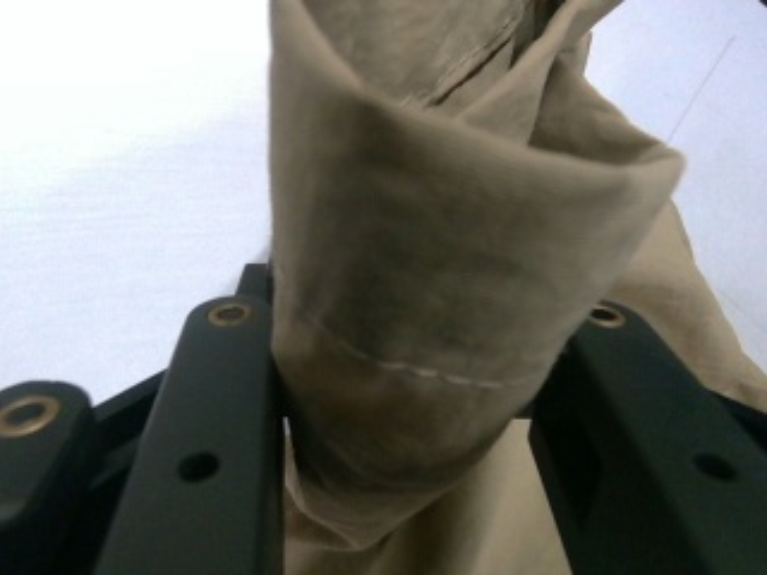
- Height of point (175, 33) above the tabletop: 0.0 cm
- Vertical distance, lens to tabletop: 16.4 cm
